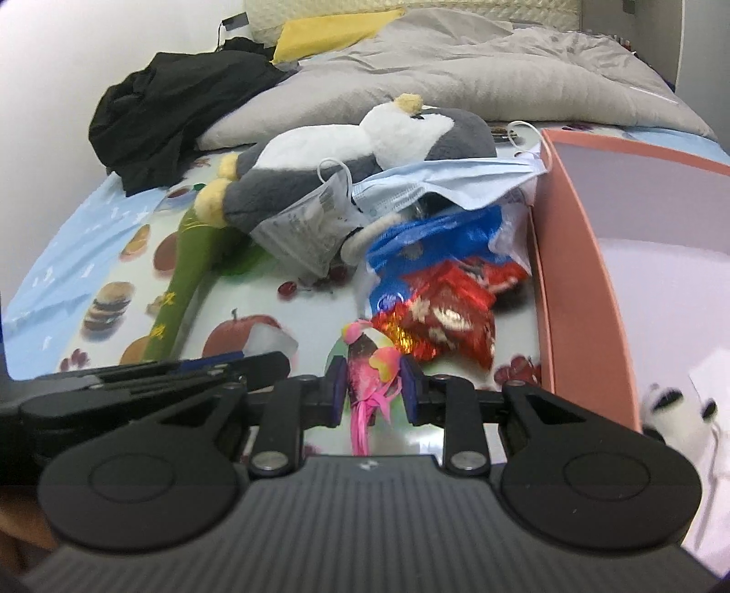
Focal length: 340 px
[request] Which of the pink box at (x=579, y=273) or the yellow pillow at (x=333, y=32) is the shorter distance from the camera?
[reply] the pink box
[request] Is the red foil snack bag at (x=437, y=319) less than 350mm out from the lens?
[reply] yes
[request] What's the range from the camera to the grey duvet at (x=456, y=77) (mm)?
[reply] about 483mm
[request] Distance between the red foil snack bag at (x=437, y=319) and the yellow pillow at (x=333, y=32) please
Give it in mm.
[reply] about 1610mm
[request] Which is further into the scene, point (x=100, y=197) or point (x=545, y=247)?
[reply] point (x=100, y=197)
[request] Pick the nearer of point (x=138, y=46) and the blue bag at (x=433, y=237).
[reply] the blue bag at (x=433, y=237)
[request] Need depth of point (x=636, y=122) from the camera. Give it in mm.
[reply] about 458mm
[request] Given point (x=292, y=433) and point (x=619, y=170), return the one farther from the camera.
[reply] point (x=619, y=170)
